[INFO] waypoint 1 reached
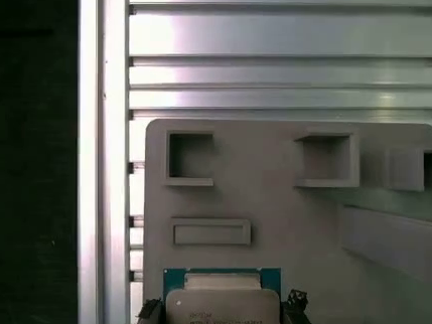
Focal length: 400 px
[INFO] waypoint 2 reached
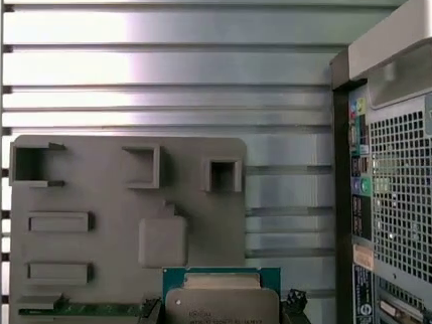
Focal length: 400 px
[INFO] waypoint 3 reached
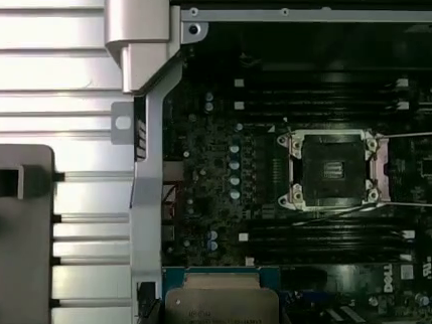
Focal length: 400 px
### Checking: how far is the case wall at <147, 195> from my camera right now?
21.5 cm

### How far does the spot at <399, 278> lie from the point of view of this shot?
37.6 cm

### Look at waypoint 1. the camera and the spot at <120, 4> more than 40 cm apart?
no

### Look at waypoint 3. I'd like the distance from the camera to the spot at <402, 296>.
37.5 cm

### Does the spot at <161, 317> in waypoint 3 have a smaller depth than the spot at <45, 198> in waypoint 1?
yes

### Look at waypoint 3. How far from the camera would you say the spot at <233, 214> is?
36.5 cm

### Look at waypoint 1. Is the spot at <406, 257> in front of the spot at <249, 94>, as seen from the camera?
yes

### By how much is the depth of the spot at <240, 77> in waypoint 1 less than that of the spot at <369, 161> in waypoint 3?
6.9 cm

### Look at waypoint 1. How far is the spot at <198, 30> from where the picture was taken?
30.1 cm

